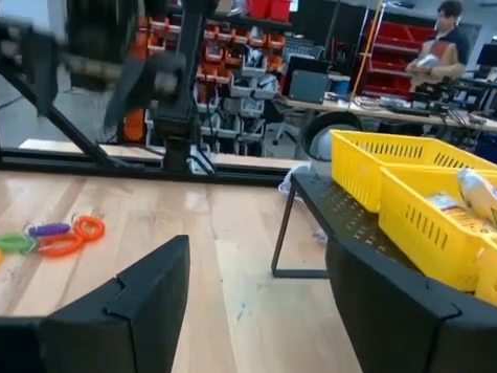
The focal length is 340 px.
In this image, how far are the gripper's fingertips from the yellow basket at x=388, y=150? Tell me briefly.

About 0.364m straight-line.

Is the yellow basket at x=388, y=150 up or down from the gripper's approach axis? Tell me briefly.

Shift down.

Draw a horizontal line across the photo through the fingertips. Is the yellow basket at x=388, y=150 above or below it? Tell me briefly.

The yellow basket at x=388, y=150 appears above the fingertips in the photo.

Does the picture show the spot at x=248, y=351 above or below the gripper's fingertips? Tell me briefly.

The spot at x=248, y=351 appears below the gripper's fingertips in the picture.

